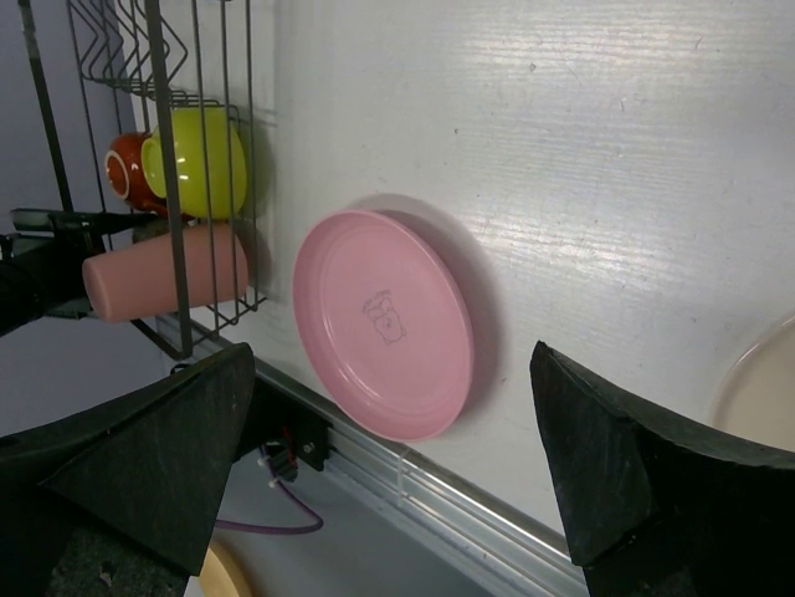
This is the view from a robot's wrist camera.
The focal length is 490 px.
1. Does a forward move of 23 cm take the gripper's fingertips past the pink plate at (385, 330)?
yes
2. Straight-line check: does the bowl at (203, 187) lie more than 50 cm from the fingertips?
no
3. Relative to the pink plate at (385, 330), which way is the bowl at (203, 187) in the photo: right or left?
left
